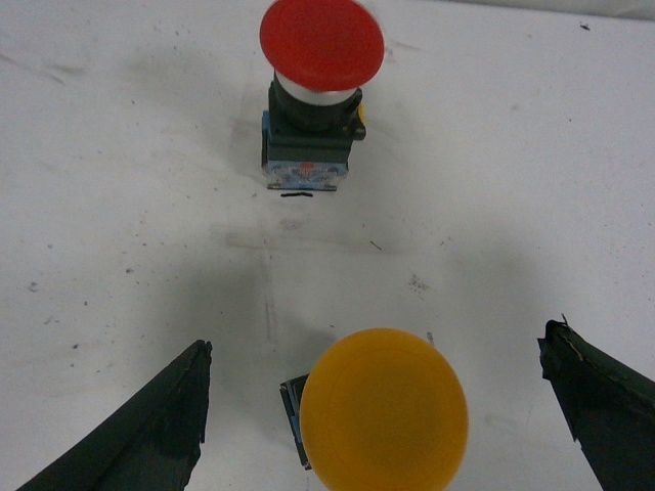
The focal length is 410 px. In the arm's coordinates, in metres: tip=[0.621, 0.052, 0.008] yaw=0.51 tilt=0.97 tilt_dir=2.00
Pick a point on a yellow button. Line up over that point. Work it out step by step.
Yellow button: at (386, 410)
Spot straight below the gripper: (360, 341)
Offset right in the picture ≈ 0.003 m
Offset up in the picture ≈ -0.017 m
Picture right, in the arm's axes = (cos(yaw), sin(yaw)) = (cos(0.51), sin(0.51)) = (0.873, 0.488)
Picture up, in the arm's axes = (-sin(yaw), cos(yaw)) = (-0.488, 0.873)
Move = offset right · picture right + offset up · picture up = 0.003 · (0.873, 0.488) + (-0.017) · (-0.488, 0.873) = (0.011, -0.013) m
New position = tip + move = (0.621, 0.052) + (0.011, -0.013) = (0.632, 0.039) m
Distance to move = √(0.011² + (-0.013)²) = 0.017 m
Lined up before the move (within 0.02 m)? 0.017 < 0.02, so yes
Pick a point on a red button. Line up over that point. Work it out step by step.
Red button: at (319, 43)
Spot straight below the gripper: (360, 341)
Offset right in the picture ≈ -0.014 m
Offset up in the picture ≈ 0.085 m
Picture right, in the arm's axes = (cos(yaw), sin(yaw)) = (cos(0.51), sin(0.51)) = (0.873, 0.488)
Picture up, in the arm's axes = (-sin(yaw), cos(yaw)) = (-0.488, 0.873)
Move = offset right · picture right + offset up · picture up = -0.014 · (0.873, 0.488) + 0.085 · (-0.488, 0.873) = (-0.054, 0.067) m
New position = tip + move = (0.621, 0.052) + (-0.054, 0.067) = (0.567, 0.119) m
Distance to move = √((-0.054)² + 0.067²) = 0.086 m
Lined up before the move (within 0.02 m)? 0.086 ≥ 0.02, so no
